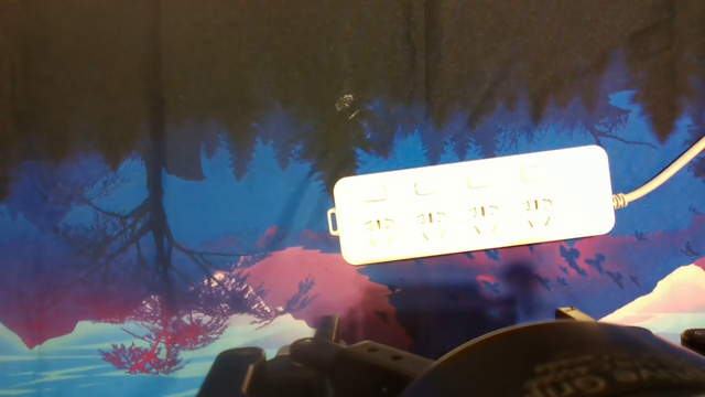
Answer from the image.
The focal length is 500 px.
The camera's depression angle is 89 degrees.
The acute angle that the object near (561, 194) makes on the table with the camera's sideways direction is 7 degrees.
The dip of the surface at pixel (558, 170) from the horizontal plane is 3 degrees.
